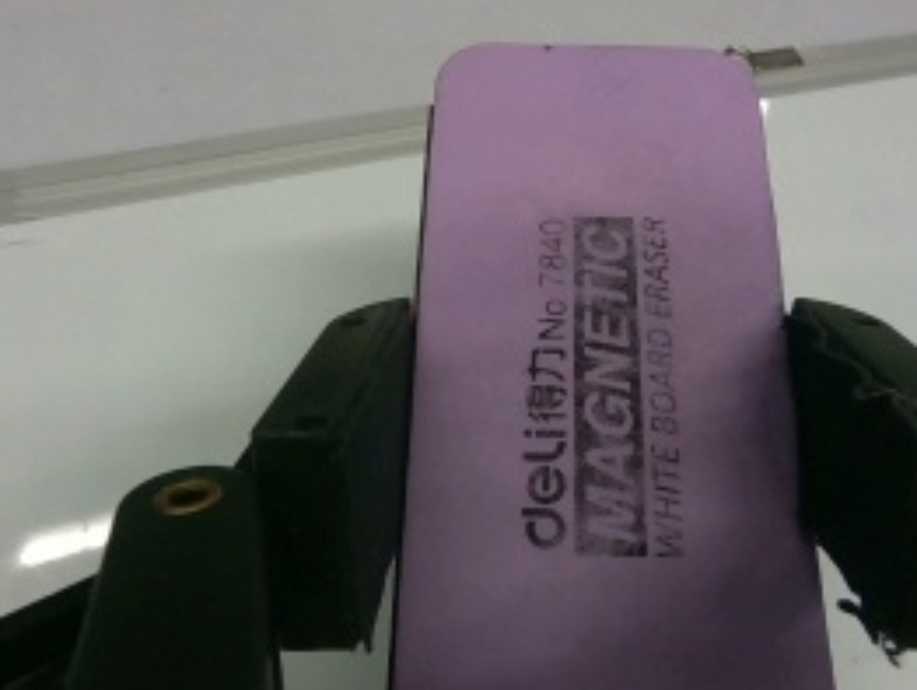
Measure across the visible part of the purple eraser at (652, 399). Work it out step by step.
Real span ≈ 4.4 cm
Edges: (414, 399), (789, 399)
Span in the image = 789 - 414 = 375 px
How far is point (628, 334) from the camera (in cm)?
9.2
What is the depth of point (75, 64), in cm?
23.3
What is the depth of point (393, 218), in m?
0.21
